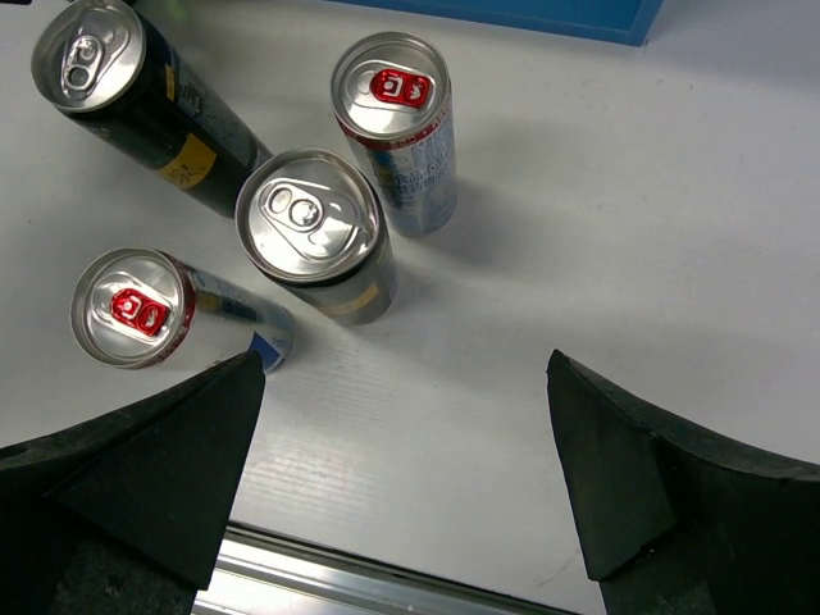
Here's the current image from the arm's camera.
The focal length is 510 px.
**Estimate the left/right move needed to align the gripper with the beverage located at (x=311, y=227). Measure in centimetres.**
Left 3.6 cm.

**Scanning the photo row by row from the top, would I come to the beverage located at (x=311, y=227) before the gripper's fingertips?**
Yes.

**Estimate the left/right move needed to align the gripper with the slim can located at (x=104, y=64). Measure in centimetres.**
Left 13.2 cm.

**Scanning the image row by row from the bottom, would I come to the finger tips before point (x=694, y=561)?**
No.

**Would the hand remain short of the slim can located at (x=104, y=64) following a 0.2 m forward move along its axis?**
No.

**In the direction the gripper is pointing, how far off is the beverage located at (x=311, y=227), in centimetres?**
6.2 cm.

